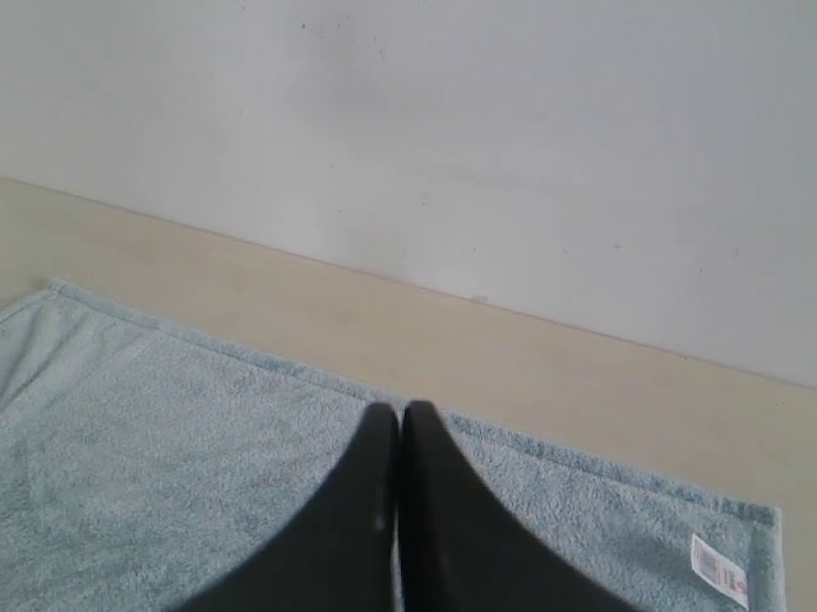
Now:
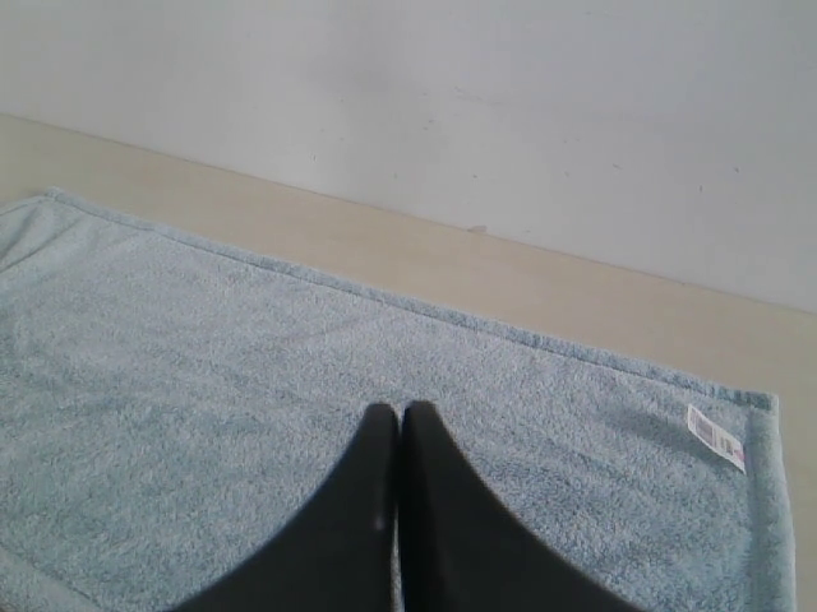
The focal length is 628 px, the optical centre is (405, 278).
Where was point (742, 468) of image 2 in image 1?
[744, 604]
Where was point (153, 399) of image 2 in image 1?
[168, 555]
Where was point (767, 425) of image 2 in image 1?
[770, 546]
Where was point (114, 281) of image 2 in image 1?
[122, 398]
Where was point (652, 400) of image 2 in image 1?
[657, 521]
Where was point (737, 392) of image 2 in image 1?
[740, 504]
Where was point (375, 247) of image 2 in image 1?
[378, 332]
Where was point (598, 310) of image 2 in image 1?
[601, 401]
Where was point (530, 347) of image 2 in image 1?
[535, 457]
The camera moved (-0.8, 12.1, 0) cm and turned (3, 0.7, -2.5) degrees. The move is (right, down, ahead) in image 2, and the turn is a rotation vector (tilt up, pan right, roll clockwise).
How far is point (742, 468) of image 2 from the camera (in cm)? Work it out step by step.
Match in image 1: (744, 604)
Lens distortion: small
Corrected for the turn = (744, 604) rotated by (-3, -0.7, 2.5) degrees = (729, 660)
Shift in y = 660 - 468 = 192 px
Pixels from centre = 660 - 278 = 382 px
Depth = (focal length * move down - pixels from centre * move ahead) / shift = (628 * 12.1 - 382 * 0) / 192 = (7598.8 - 0) / 192 = 7598.8 / 192 = 39.6 cm
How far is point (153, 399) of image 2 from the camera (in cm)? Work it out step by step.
Match in image 1: (168, 555)
Lens distortion: small
Corrected for the turn = (168, 555) rotated by (-3, -0.7, 2.5) degrees = (140, 585)
Shift in y = 585 - 399 = 186 px
Pixels from centre = 585 - 278 = 307 px
Depth = (focal length * move down - pixels from centre * move ahead) / shift = (628 * 12.1 - 307 * 0) / 186 = (7598.8 - 0) / 186 = 7598.8 / 186 = 40.9 cm
